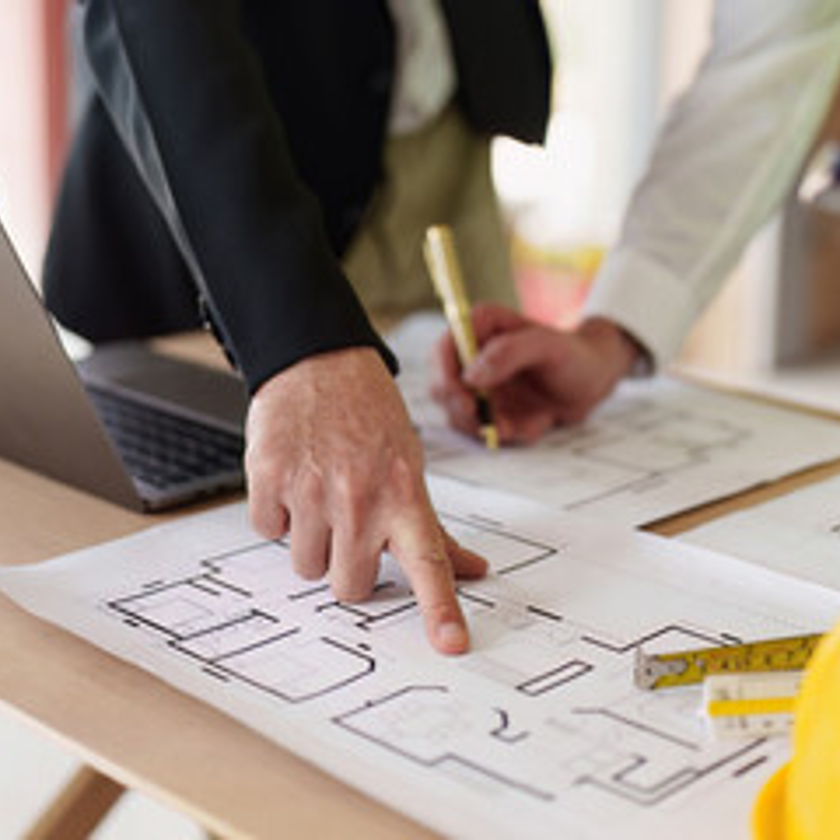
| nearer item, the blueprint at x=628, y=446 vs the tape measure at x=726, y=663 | the tape measure |
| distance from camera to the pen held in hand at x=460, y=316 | 1.4 metres |
